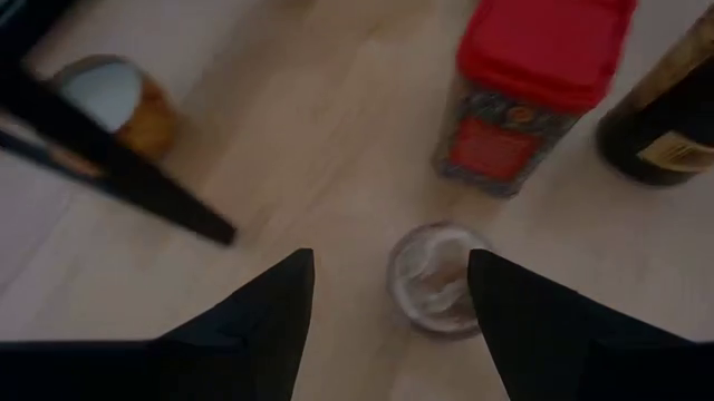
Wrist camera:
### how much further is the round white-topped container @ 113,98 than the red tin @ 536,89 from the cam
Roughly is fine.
71mm

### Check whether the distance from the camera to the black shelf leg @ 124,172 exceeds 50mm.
yes

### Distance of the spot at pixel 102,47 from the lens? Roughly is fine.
242mm

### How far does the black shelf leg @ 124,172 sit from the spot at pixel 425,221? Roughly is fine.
131mm

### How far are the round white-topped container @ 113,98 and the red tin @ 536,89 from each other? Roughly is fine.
193mm

